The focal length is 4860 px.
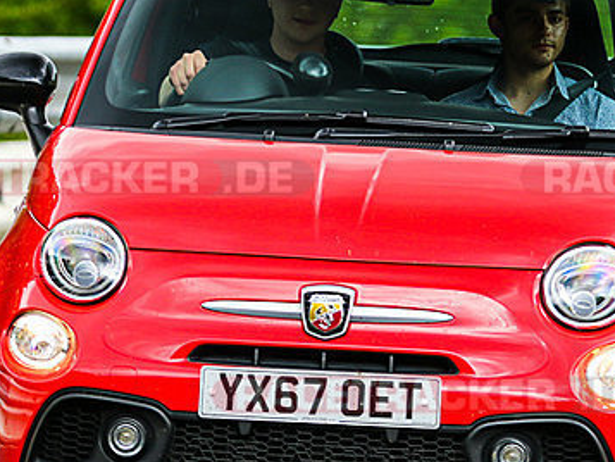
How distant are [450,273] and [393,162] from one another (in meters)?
0.79

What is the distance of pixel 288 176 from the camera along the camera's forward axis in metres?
11.1

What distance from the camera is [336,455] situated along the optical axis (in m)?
10.4

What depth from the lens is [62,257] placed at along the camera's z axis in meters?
10.7

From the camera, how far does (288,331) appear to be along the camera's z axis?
1036 centimetres

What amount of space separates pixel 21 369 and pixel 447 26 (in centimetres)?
329

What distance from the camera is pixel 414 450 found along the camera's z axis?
10397 millimetres

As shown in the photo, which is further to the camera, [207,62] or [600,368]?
[207,62]

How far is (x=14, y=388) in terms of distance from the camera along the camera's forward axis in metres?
10.6

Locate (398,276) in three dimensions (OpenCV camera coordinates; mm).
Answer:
(197, 99, 10514)

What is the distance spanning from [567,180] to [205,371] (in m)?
1.26

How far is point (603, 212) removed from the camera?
10.9m

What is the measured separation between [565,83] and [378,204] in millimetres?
1929

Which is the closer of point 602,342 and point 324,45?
point 602,342

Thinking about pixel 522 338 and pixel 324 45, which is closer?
pixel 522 338

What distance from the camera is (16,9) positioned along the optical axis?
175 feet

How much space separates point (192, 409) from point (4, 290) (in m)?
0.64

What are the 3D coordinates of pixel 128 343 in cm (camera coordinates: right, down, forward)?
(-38, 24, 1044)

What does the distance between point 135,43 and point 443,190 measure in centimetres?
172

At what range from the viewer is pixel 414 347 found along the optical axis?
33.9 ft

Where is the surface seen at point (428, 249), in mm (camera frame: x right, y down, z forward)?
(263, 39, 10606)
